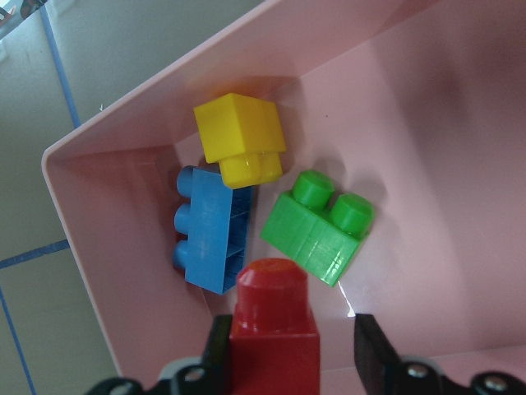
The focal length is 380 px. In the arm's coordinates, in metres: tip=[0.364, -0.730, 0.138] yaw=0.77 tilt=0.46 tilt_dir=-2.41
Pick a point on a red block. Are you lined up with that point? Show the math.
Red block: at (274, 336)
Spot straight below the gripper: (292, 335)
Error right in the picture ≈ 0.005 m (measured in the arm's xy plane; from this camera angle, the point appears left of the landing spot)
Error up in the picture ≈ 0.012 m
Picture right, in the arm's axes = (cos(yaw), sin(yaw)) = (cos(0.77), sin(0.77)) = (0.718, 0.696)
Picture up, in the arm's axes = (-sin(yaw), cos(yaw)) = (-0.696, 0.718)
Move = error right * picture right + error up * picture up = 0.005 * (0.718, 0.696) + 0.012 * (-0.696, 0.718) = (-0.005, 0.012) m
Goal = tip + move = (0.364, -0.730) + (-0.005, 0.012) = (0.359, -0.718) m
Length of the move = sqrt((-0.005)^2 + 0.012^2) = 0.013 m
Lined up (within 0.02 m)? 0.013 < 0.02, so yes
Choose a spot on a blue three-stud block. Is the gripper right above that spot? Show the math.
Blue three-stud block: at (214, 220)
Spot straight below the gripper: (292, 335)
Error right in the picture ≈ -0.104 m
Error up in the picture ≈ 0.029 m
Picture right, in the arm's axes = (cos(yaw), sin(yaw)) = (cos(0.77), sin(0.77)) = (0.718, 0.696)
Picture up, in the arm's axes = (-sin(yaw), cos(yaw)) = (-0.696, 0.718)
Move = error right * picture right + error up * picture up = -0.104 * (0.718, 0.696) + 0.029 * (-0.696, 0.718) = (-0.095, -0.052) m
Goal = tip + move = (0.364, -0.730) + (-0.095, -0.052) = (0.269, -0.782) m
Length of the move = sqrt((-0.095)^2 + (-0.052)^2) = 0.108 m
Lined up (within 0.02 m)? 0.108 >= 0.02, so no
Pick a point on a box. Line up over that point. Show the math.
Box: at (399, 95)
Spot straight below the gripper: (292, 335)
Error right in the picture ≈ 0.024 m
Error up in the picture ≈ 0.114 m
Picture right, in the arm's axes = (cos(yaw), sin(yaw)) = (cos(0.77), sin(0.77)) = (0.718, 0.696)
Picture up, in the arm's axes = (-sin(yaw), cos(yaw)) = (-0.696, 0.718)
Move = error right * picture right + error up * picture up = 0.024 * (0.718, 0.696) + 0.114 * (-0.696, 0.718) = (-0.062, 0.099) m
Goal = tip + move = (0.364, -0.730) + (-0.062, 0.099) = (0.302, -0.631) m
Length of the move = sqrt((-0.062)^2 + 0.099^2) = 0.117 m
Already lined up (within 0.02 m)? 0.117 >= 0.02, so no
